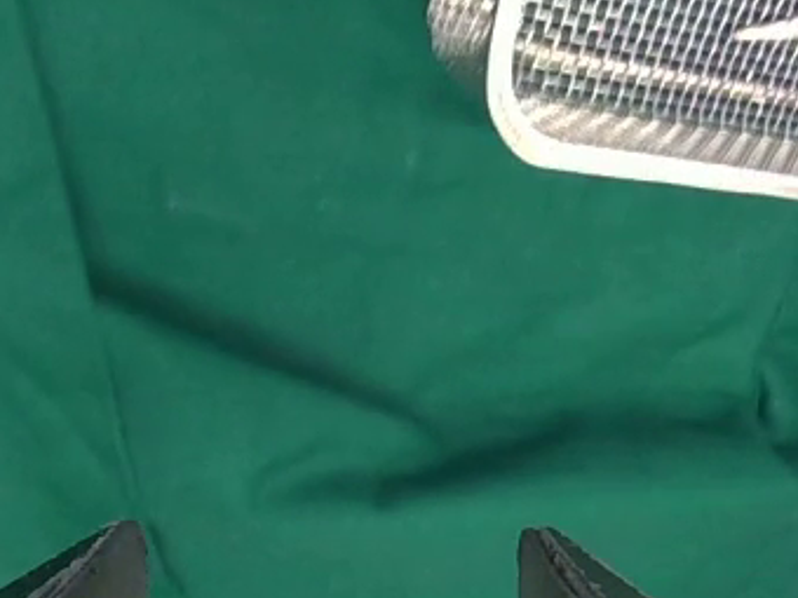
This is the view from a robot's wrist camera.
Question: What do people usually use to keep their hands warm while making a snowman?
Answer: Gloves or mittens

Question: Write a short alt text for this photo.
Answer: A shiny metal mesh tray or basket sits at the edge of a wrinkled green cloth, with gripper tips in view below.

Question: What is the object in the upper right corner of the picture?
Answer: It is a silvery metal mesh basket or tray with a smooth rim.

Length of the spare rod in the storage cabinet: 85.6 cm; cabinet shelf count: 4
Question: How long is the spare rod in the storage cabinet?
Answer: The spare rod is 85.6 cm long.

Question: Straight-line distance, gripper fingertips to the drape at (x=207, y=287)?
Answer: 182 mm

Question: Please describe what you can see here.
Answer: A creased green cloth fills most of the view, with part of a silvery mesh container at the upper right and two dark, ridged gripper tips along the bottom edge.

